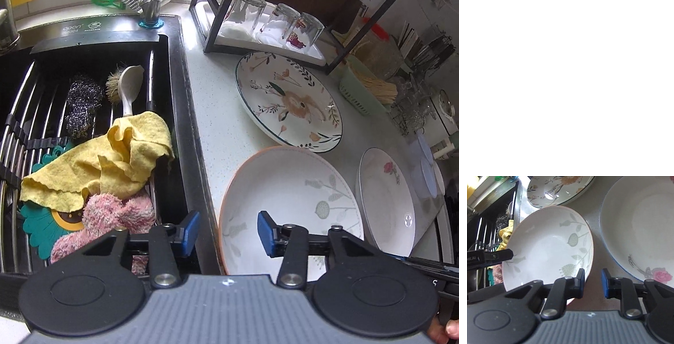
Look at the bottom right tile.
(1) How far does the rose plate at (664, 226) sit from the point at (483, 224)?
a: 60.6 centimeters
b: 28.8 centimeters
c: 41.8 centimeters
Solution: a
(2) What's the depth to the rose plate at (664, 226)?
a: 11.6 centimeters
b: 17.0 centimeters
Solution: b
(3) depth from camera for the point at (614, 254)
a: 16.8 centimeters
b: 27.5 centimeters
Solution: a
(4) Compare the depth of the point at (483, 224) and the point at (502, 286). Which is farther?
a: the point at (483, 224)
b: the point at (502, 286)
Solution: a
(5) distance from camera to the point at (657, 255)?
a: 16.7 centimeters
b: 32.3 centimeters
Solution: a
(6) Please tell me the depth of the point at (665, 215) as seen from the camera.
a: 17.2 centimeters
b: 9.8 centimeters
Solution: a
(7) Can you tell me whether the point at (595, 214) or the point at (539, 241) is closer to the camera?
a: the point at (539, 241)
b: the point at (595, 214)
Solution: b
